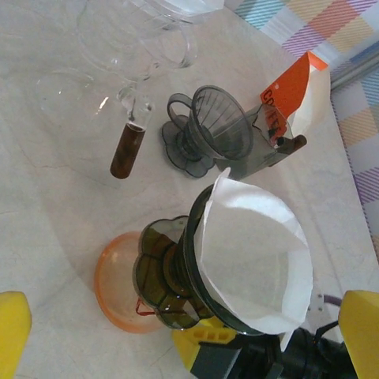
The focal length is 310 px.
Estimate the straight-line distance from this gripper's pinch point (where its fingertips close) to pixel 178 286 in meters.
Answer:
0.145

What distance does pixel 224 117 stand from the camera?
43.7 centimetres

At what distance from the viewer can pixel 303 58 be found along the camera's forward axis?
55.7cm

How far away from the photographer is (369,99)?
2.901 ft

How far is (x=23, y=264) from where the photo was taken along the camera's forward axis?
271 mm

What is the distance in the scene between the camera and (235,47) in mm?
655

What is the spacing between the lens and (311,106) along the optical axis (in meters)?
0.563

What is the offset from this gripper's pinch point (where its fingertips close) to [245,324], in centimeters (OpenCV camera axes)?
(3.4, 4.2, 8.4)

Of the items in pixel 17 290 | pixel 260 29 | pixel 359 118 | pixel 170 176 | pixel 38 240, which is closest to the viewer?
pixel 17 290

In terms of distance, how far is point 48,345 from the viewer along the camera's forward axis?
26.3 cm

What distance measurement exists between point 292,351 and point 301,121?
0.408 meters

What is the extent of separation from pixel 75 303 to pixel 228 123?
0.299m

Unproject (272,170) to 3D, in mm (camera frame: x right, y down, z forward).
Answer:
(156, -35, 585)

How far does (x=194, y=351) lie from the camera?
0.281 m

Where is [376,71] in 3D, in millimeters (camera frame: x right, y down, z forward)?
(527, -334, 882)

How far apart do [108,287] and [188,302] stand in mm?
115

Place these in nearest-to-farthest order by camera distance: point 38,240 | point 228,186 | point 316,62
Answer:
1. point 228,186
2. point 38,240
3. point 316,62

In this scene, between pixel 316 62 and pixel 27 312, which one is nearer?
pixel 27 312

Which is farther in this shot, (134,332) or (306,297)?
(134,332)

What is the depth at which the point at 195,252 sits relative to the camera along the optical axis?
182 millimetres

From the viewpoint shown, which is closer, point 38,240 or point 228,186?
point 228,186

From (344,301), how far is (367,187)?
87.2cm

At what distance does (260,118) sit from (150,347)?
12.50 inches

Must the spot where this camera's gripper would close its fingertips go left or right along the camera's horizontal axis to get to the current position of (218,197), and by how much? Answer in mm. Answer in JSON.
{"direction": "right", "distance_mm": 19}

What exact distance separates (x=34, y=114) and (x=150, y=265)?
0.211 metres

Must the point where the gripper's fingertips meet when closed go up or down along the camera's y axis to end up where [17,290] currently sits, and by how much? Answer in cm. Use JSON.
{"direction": "down", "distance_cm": 5.2}

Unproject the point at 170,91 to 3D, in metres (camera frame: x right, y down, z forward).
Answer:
(-0.029, -0.150, 0.476)
